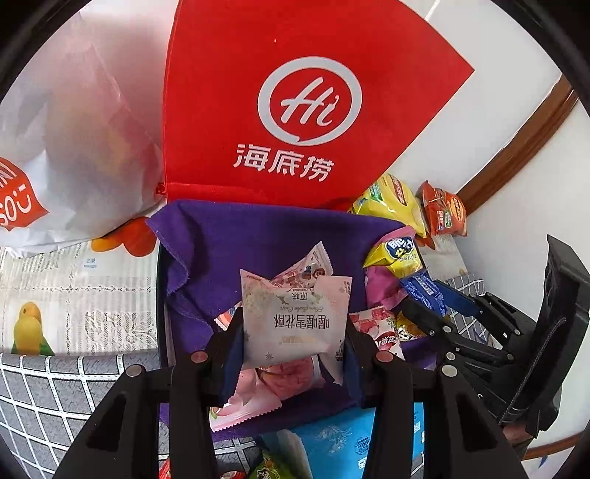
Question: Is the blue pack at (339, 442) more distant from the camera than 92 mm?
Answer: Yes.

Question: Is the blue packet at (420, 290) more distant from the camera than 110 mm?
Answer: Yes.

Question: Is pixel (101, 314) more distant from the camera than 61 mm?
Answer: Yes.

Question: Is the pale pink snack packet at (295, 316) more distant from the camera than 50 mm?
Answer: Yes.

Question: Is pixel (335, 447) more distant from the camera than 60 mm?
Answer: Yes.

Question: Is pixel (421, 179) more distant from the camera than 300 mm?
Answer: Yes.

